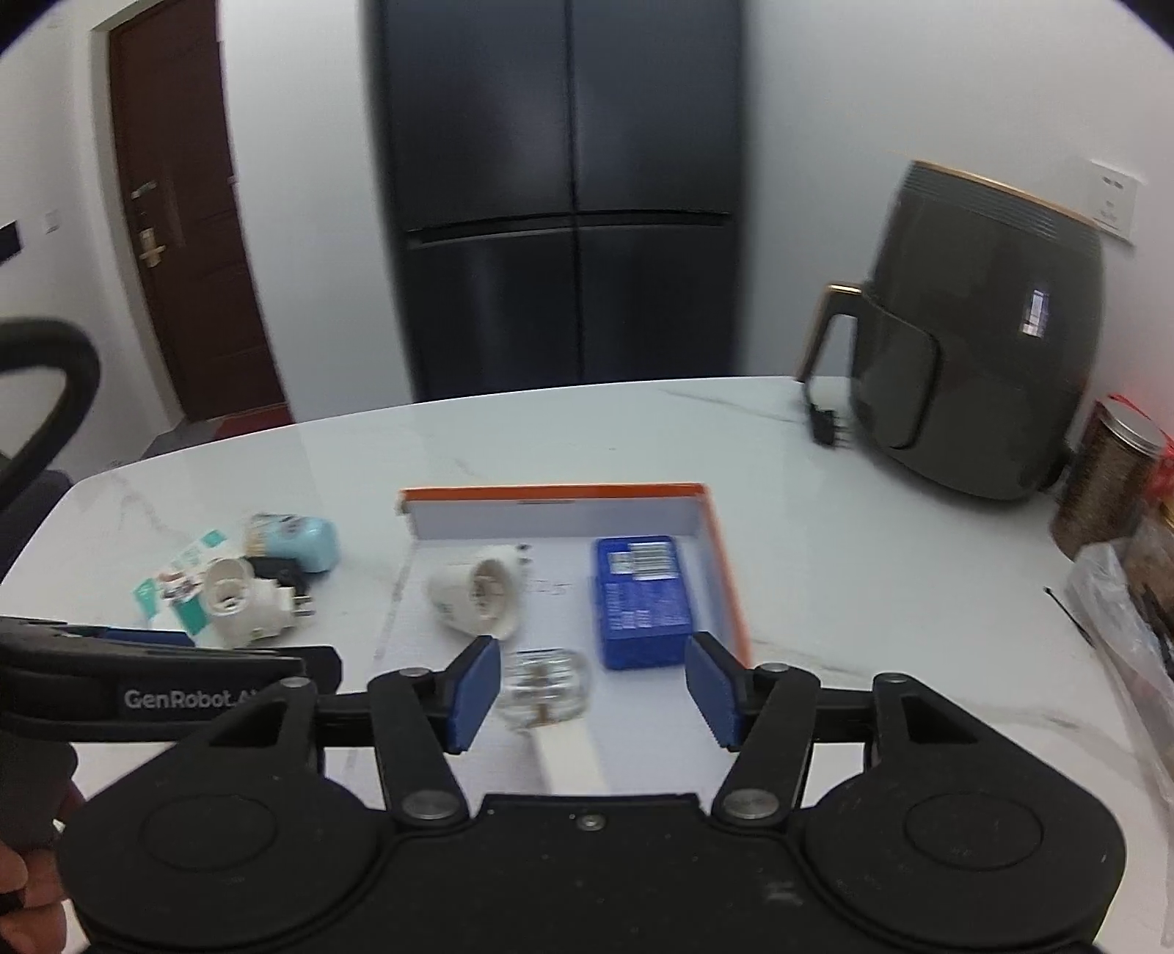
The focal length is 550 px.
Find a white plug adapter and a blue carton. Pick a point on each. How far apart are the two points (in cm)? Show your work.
White plug adapter: pixel (478, 590), depth ~ 32.2 cm
Blue carton: pixel (641, 602), depth ~ 33.0 cm
Difference in the image plane ~ 9.8 cm
Depth difference = 33.0 - 32.2 = 0.8 cm
Straight-line distance = sqrt(difference in the image plane**2 + depth difference**2) = sqrt(9.8**2 + 0.8**2) = 9.8 cm
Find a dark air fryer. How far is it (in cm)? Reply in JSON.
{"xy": [983, 329], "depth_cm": 35.0}
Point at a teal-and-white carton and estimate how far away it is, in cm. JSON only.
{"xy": [172, 582], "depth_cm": 35.2}
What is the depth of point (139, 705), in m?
0.088
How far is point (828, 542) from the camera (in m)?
0.416
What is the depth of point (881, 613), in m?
0.355
